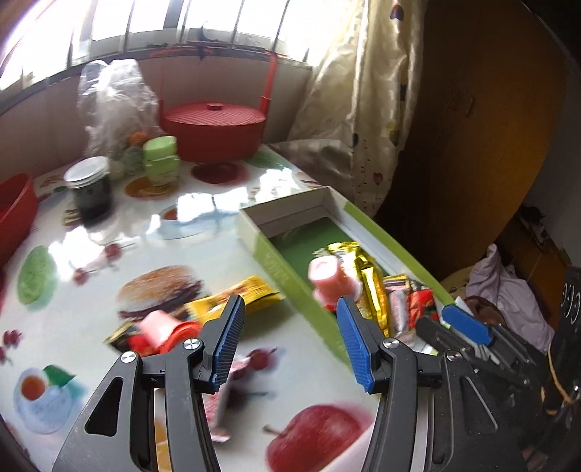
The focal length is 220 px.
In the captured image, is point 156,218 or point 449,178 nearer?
point 156,218

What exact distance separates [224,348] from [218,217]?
0.705 feet

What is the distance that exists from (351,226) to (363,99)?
46.9 centimetres

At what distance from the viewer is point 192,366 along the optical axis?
0.066 metres

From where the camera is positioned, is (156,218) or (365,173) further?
(365,173)

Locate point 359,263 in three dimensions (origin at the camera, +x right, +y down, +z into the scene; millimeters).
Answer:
(77, 22, 234)

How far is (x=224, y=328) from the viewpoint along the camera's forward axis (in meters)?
0.088

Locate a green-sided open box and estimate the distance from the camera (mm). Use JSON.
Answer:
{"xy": [280, 267], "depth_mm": 200}

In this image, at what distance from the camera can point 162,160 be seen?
10.55 inches

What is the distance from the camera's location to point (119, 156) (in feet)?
0.864

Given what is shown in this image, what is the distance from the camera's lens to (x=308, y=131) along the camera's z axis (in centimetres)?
67.1

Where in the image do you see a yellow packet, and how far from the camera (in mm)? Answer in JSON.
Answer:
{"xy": [257, 292], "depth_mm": 188}

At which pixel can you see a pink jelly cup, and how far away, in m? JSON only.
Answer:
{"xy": [329, 278], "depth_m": 0.179}

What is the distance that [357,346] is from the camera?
0.080 meters

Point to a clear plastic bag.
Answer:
(113,102)

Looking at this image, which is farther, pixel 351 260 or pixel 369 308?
pixel 351 260

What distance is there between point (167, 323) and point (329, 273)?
13.2cm

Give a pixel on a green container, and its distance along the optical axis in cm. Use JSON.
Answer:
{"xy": [162, 160], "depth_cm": 26.7}

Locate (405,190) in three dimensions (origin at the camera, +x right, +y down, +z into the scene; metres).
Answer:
(0.502, -0.228, 0.846)

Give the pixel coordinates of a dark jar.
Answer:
(91, 189)

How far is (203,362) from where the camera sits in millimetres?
69

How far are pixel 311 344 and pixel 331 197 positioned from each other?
0.208 meters

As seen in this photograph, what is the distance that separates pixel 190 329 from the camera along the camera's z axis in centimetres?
13.4
